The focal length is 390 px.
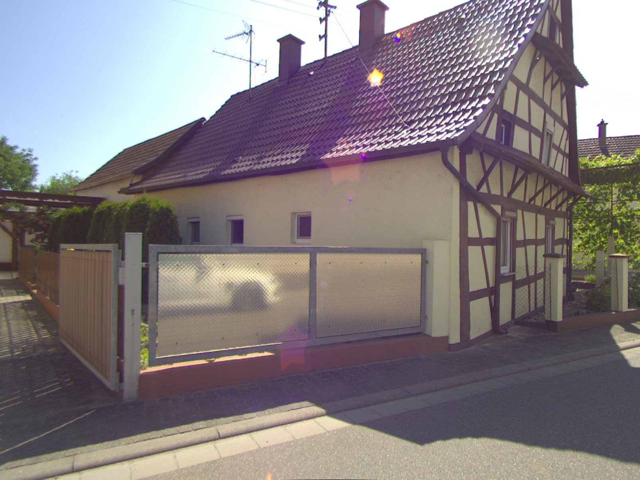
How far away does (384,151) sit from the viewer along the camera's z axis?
6068mm

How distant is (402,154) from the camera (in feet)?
19.8

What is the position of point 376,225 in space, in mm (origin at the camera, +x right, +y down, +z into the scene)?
(950, -229, 6541)

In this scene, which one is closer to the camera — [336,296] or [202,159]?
[336,296]

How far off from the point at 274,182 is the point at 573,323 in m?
6.38

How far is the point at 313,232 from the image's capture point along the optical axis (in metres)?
7.53

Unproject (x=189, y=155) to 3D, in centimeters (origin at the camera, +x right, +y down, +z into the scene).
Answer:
(-410, -257, 1255)

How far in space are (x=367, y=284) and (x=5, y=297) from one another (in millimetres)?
9742

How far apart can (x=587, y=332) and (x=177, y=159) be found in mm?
11895

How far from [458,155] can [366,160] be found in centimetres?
144

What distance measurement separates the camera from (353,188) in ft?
22.4

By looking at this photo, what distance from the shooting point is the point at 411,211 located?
613cm

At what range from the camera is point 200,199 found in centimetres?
1030

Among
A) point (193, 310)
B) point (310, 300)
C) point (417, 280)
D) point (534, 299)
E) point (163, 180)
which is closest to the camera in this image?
point (310, 300)

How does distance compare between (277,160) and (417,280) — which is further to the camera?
(277,160)

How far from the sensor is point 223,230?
960 centimetres

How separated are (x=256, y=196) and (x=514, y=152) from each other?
17.4ft

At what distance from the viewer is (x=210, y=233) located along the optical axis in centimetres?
994

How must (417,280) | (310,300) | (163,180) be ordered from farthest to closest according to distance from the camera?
(163,180), (417,280), (310,300)

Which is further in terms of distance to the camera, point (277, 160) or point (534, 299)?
point (534, 299)

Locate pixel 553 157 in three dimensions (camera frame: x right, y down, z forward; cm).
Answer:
(567, -193, 936)

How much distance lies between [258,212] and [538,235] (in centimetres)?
641

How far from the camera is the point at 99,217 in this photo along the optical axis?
1003cm
